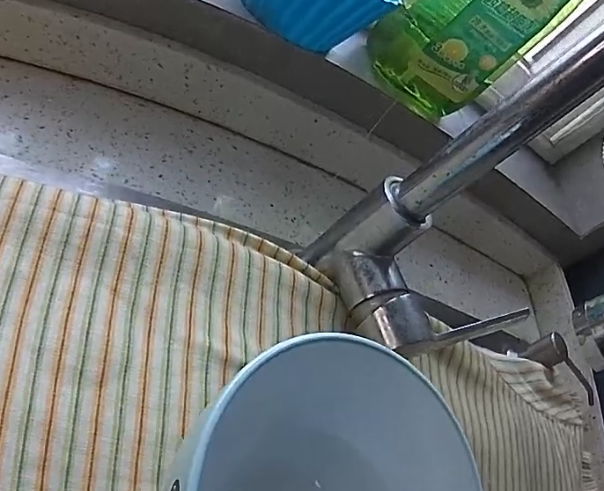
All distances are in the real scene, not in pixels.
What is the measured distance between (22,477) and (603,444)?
510 millimetres

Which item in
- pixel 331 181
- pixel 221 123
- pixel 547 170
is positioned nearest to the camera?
pixel 221 123

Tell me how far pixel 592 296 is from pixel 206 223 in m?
0.47

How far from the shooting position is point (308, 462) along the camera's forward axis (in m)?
0.16

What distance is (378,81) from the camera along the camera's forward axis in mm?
415

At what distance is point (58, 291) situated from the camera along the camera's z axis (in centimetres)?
21.6

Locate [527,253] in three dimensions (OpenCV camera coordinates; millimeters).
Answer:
(249, -2, 562)

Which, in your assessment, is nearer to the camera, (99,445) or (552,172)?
(99,445)

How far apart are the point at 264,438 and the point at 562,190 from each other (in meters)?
0.57

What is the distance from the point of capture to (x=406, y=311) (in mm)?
284

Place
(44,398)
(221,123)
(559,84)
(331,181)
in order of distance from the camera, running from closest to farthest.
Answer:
(44,398) → (559,84) → (221,123) → (331,181)

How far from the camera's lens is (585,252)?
1.897 ft

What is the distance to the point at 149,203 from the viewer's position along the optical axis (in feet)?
1.03

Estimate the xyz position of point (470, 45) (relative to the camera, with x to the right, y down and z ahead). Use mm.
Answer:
(134, -158, 387)

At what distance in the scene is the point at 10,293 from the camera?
201mm

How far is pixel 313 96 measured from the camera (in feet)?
1.32

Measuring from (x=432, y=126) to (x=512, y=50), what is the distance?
0.318 ft

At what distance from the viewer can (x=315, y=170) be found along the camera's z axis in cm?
44.5

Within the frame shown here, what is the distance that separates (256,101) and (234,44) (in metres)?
0.05

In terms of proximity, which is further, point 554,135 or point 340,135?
point 554,135

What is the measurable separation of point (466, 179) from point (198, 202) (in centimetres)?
16.8

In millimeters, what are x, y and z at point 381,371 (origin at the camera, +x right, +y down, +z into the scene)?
(26, 38, 166)

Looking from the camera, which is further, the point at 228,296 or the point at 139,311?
the point at 228,296
